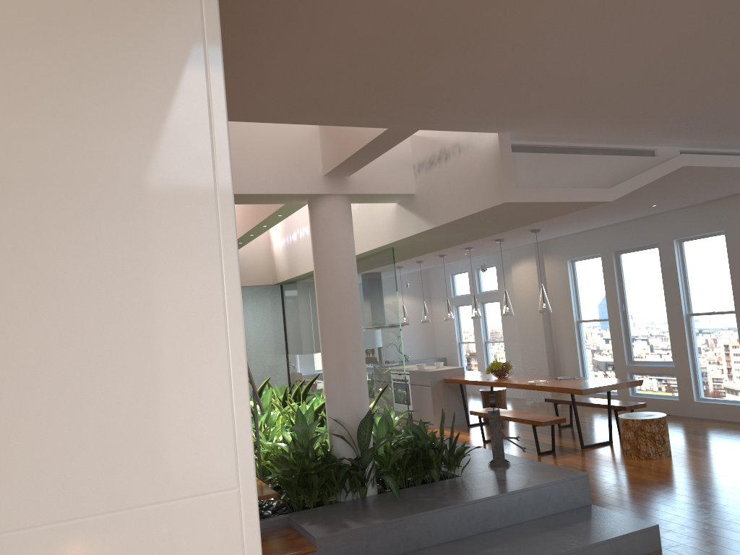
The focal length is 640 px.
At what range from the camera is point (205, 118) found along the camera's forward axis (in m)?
1.17

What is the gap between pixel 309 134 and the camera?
15.4 ft

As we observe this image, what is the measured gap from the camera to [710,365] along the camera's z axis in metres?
8.18

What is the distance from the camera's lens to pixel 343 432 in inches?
182

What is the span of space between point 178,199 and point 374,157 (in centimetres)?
329

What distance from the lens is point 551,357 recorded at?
10787 mm

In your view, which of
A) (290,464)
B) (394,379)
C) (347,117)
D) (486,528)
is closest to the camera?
(347,117)

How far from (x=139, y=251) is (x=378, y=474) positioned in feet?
12.9

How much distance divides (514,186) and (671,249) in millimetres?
5470

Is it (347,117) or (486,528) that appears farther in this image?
(486,528)

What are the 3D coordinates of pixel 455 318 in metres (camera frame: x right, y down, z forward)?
(1.82, 0.87, 13.61)

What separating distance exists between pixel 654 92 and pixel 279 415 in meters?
4.59

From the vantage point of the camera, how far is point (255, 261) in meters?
8.83

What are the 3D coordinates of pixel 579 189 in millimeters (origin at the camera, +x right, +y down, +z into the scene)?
(1382, -580, 4234)

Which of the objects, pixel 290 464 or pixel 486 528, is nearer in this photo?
pixel 486 528

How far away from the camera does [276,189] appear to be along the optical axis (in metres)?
4.56

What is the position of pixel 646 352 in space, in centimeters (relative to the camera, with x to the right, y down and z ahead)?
(392, 106, 909)

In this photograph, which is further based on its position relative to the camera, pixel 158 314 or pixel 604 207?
pixel 604 207

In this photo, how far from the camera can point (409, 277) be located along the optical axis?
14278mm

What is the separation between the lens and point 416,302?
46.9ft

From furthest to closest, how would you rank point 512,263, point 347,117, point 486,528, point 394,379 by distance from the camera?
point 512,263 → point 394,379 → point 486,528 → point 347,117

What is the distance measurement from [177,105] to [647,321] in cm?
902

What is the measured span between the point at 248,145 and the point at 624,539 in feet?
11.7
